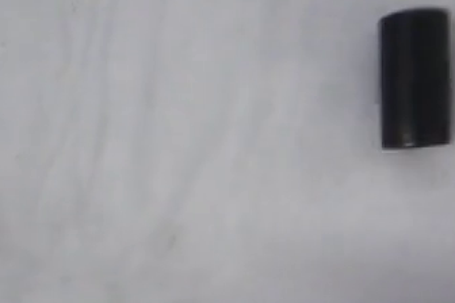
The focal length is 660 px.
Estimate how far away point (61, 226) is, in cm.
19.6
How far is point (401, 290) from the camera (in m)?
0.191
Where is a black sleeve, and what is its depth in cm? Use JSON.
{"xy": [416, 77], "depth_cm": 17.1}
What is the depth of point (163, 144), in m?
0.192
